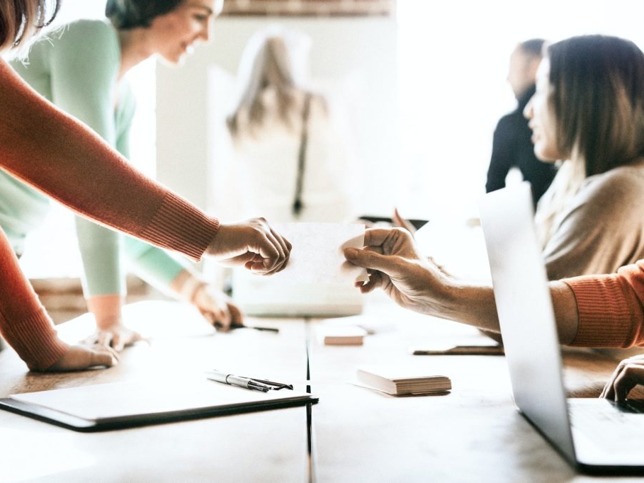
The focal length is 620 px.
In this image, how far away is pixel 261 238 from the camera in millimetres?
1077

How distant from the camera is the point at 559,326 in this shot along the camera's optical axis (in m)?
1.03

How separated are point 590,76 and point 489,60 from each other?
140 cm

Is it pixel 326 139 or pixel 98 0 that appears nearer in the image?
pixel 98 0

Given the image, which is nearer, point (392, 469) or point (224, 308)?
point (392, 469)

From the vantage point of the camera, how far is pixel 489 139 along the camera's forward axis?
3.06m

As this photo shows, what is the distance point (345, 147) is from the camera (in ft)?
10.2

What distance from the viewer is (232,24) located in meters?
3.14

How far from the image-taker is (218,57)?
3.11 m

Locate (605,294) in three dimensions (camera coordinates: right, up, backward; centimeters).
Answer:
(47, -9, -105)

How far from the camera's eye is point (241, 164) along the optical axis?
10.1 ft

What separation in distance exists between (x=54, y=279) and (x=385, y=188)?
1781mm

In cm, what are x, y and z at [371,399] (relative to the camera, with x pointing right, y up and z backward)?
(7, -23, -90)

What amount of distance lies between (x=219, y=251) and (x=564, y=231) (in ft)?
3.15

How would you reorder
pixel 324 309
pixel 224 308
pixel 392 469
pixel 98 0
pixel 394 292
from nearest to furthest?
pixel 392 469 → pixel 394 292 → pixel 224 308 → pixel 324 309 → pixel 98 0

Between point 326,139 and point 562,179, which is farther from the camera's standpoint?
point 326,139

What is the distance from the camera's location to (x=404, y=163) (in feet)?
10.2

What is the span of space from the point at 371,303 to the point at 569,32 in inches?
65.8

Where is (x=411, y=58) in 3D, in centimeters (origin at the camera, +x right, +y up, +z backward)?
(45, 91, -312)

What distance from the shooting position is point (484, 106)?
3.07 m

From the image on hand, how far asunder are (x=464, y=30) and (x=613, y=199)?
182 cm

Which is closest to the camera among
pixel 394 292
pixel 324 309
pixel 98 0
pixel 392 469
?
pixel 392 469

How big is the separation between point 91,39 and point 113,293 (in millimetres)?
588
